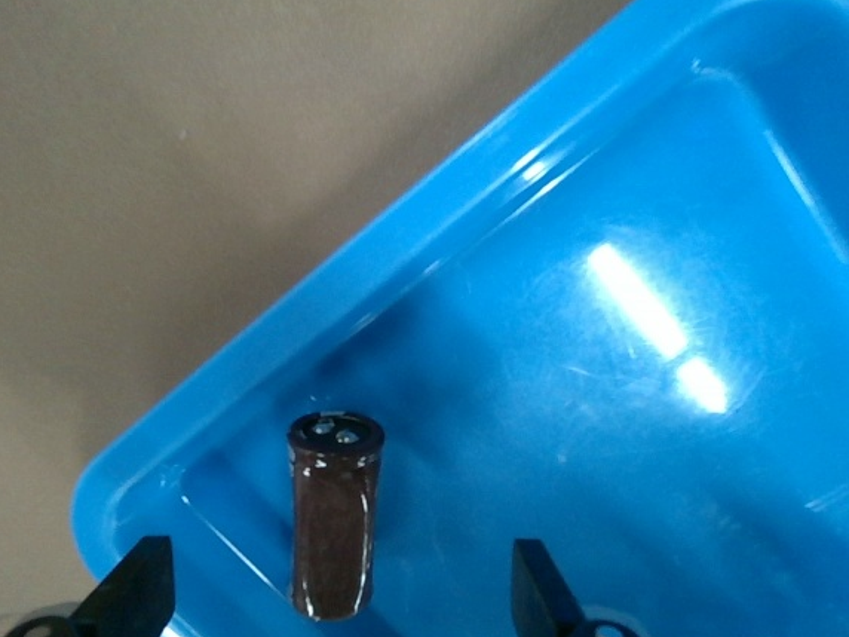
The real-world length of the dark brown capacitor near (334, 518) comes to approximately 2.6 inches.
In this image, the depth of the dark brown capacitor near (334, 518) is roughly 6.7 inches.
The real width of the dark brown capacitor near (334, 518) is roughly 0.9 inches.
